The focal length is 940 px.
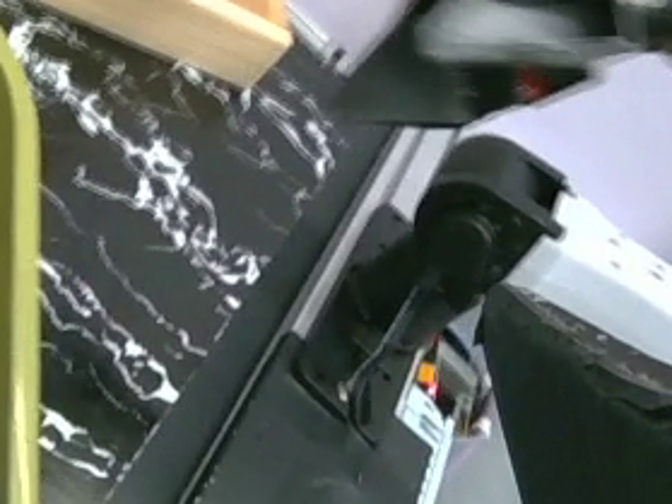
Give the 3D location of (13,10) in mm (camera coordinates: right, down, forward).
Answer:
(-202, -151, 561)

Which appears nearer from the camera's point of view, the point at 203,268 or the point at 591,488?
the point at 591,488

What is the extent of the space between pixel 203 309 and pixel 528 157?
0.212 meters

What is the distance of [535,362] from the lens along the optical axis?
0.134m

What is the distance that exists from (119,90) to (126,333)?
178mm

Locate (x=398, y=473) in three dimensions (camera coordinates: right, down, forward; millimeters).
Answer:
(35, 130, 574)

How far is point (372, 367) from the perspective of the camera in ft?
1.913

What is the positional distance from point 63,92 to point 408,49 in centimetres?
22.5

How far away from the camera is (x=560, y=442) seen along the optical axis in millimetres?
126

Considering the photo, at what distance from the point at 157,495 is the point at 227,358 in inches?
3.95

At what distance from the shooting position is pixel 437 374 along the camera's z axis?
0.652 meters

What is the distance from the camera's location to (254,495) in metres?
0.495

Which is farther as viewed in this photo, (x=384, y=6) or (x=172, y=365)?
(x=384, y=6)

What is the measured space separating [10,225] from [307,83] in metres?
0.492

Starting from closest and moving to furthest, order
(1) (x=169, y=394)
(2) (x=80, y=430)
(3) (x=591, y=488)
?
(3) (x=591, y=488) < (2) (x=80, y=430) < (1) (x=169, y=394)

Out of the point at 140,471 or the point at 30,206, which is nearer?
the point at 30,206

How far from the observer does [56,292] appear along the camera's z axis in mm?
476

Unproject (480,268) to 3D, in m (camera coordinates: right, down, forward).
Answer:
(0.079, 0.008, 0.544)

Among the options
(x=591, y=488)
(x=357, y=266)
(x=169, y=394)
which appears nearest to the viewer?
(x=591, y=488)

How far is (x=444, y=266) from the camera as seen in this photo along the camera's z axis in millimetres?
553

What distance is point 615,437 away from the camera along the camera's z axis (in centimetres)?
11.0

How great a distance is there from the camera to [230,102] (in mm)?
661

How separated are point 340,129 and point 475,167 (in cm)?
21.7
